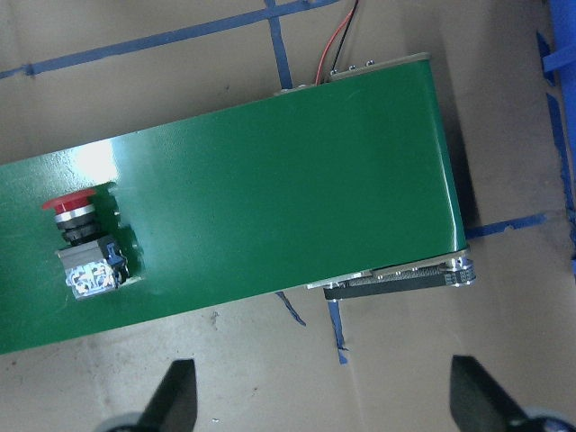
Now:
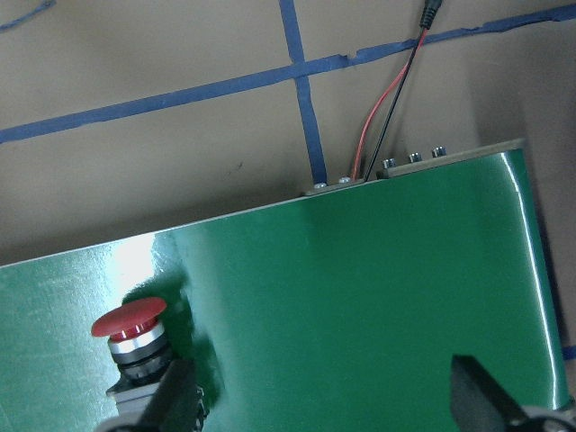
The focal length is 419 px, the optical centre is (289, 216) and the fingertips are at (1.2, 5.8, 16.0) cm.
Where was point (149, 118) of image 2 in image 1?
[155, 51]
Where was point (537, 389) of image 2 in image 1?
[442, 236]
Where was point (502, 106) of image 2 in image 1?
[427, 38]
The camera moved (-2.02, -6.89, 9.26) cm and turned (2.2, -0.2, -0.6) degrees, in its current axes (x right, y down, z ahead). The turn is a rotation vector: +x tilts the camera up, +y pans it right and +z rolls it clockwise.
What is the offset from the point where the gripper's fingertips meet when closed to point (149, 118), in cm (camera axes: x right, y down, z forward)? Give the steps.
Same point in image 1: (155, 51)
Lens distortion: small
Corrected for the turn = (155, 51) rotated by (-2.2, 0.2, 0.6) degrees = (160, 68)
Parallax in y = 68 - 118 = -50 px
Pixels from centre = 68 - 216 = -148 px
Depth = (focal length * move down - pixels from centre * move ahead) / parallax = (419 * (-6.89) - (-148) * 9.26) / (-50) = (-2886.91 - (-1370.48)) / (-50) = -1516.43 / (-50) = 30.3 cm
Right of the camera = (x - centre x) * depth / focal length = (149 - 289) * 30.3 / 419 = -10.1 cm
Down from the camera = (y - centre y) * depth / focal length = (118 - 216) * 30.3 / 419 = -7.1 cm
From the fingertips = (right, down, depth) - fingertips = (-10.1, -7.1, 30.3) - (1.2, 5.8, 16.0) = (-11.3, -12.9, 14.3) cm
Would the fingertips close on that exact spot? no
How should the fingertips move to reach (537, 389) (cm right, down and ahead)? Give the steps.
Same point in image 1: (442, 236)
Lens distortion: small
Corrected for the turn = (442, 236) rotated by (-2.2, 0.2, 0.6) degrees = (444, 254)
Parallax in y = 254 - 389 = -135 px
Pixels from centre = 254 - 216 = 38 px
Depth = (focal length * move down - pixels from centre * move ahead) / parallax = (419 * (-6.89) - 38 * 9.26) / (-135) = (-2886.91 - 351.88) / (-135) = -3238.79 / (-135) = 24.0 cm
Right of the camera = (x - centre x) * depth / focal length = (537 - 289) * 24.0 / 419 = 14.2 cm
Down from the camera = (y - centre y) * depth / focal length = (389 - 216) * 24.0 / 419 = 9.9 cm
From the fingertips = (right, down, depth) - fingertips = (14.2, 9.9, 24.0) - (1.2, 5.8, 16.0) = (13.0, 4.1, 8.0) cm
Would the fingertips close on that exact spot? no
